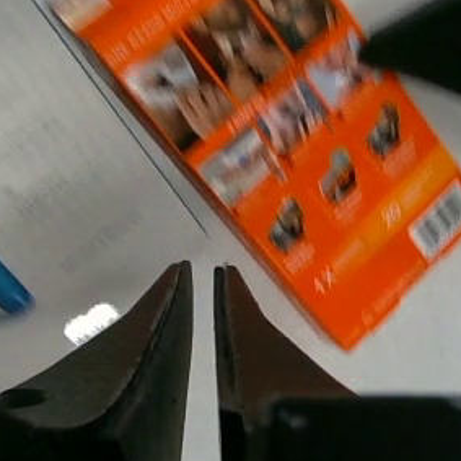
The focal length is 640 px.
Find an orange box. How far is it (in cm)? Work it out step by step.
Position in the image: (215, 26)
Edge pixels: (192, 178), (359, 46)
Size in the image = √((359 - 192)² + (178 - 46)²) = 213 px
Physical size ≈ 9.0 cm
Depth = focal length · physical size / size in the image = 640 · 9.0 / 213 = 27.0 cm
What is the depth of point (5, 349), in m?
0.226
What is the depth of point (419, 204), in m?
0.279
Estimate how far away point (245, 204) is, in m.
0.255
